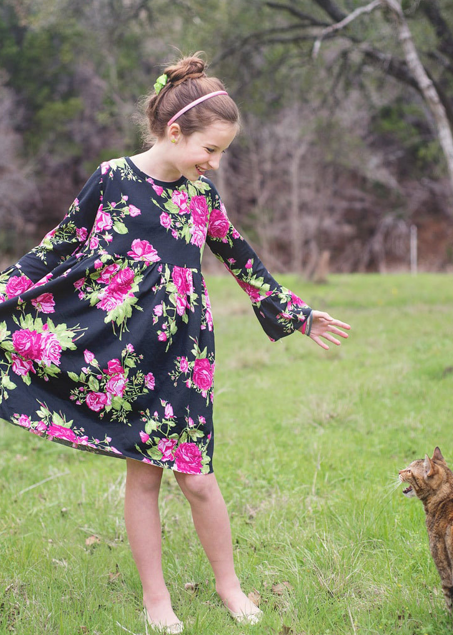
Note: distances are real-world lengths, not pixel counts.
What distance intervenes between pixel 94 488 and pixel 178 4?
393 inches

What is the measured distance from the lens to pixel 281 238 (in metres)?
29.0

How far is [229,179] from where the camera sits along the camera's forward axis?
2827 centimetres

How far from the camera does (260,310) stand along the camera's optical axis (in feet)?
9.24

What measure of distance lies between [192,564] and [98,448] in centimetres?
87

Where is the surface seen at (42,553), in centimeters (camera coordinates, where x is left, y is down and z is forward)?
(84, 108, 302)

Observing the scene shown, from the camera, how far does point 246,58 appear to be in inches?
451

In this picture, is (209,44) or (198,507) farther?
(209,44)

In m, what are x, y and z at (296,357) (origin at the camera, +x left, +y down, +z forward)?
(-0.75, 0.43, 7.12)

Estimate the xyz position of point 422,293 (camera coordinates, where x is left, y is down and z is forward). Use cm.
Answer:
(-389, -48, 1306)

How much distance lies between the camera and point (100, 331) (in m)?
2.36

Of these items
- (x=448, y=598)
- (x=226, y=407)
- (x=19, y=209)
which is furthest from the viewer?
(x=19, y=209)

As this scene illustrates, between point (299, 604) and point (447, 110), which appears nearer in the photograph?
point (299, 604)

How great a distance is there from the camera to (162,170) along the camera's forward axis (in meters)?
2.45

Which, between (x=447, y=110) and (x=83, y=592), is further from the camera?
(x=447, y=110)

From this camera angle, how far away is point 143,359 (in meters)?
2.35

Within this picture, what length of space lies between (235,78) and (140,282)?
10198 millimetres

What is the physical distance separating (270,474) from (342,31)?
871 cm

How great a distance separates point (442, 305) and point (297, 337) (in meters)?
3.62

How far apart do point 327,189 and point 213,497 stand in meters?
23.3

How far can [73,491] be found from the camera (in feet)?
12.6

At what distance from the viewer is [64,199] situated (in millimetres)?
26714

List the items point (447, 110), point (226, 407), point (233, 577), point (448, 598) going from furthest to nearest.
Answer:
point (447, 110)
point (226, 407)
point (233, 577)
point (448, 598)
